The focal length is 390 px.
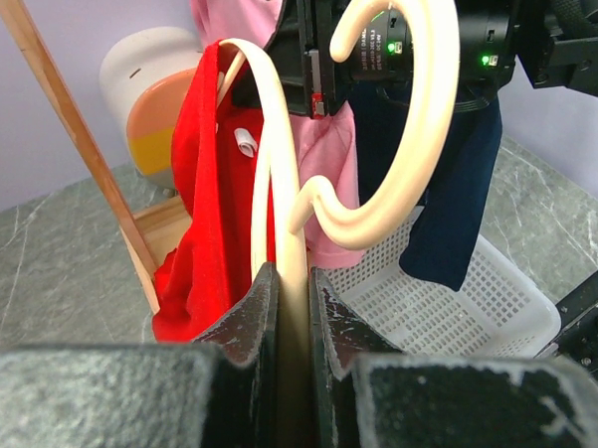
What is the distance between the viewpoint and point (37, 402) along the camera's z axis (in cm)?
3.5

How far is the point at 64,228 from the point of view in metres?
0.721

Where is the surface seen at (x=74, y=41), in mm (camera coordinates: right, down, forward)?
(-364, -296, 624)

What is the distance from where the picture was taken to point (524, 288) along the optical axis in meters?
0.546

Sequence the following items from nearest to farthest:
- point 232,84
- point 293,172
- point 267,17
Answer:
1. point 293,172
2. point 232,84
3. point 267,17

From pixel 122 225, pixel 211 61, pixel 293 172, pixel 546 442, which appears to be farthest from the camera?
pixel 122 225

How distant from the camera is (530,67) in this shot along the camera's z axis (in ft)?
0.778

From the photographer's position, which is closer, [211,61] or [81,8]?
[211,61]

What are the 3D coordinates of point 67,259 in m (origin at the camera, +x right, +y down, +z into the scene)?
(-0.407, 0.063, 0.682)

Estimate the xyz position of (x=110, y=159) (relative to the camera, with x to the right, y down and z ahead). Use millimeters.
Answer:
(-389, -134, 804)

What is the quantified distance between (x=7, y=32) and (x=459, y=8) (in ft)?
2.109

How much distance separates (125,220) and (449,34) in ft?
1.569

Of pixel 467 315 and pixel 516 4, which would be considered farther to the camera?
pixel 467 315

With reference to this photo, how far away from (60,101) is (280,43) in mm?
211

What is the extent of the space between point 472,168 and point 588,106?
550 millimetres

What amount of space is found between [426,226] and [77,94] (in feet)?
2.061

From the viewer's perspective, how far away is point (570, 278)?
0.676 meters

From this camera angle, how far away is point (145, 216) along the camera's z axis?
68.4 centimetres

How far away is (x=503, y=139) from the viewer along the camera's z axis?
89.3 cm

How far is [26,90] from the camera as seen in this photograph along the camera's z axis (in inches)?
24.96

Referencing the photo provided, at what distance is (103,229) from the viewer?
0.722 meters

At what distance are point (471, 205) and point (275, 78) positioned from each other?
1.084ft

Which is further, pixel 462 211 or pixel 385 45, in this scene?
pixel 462 211
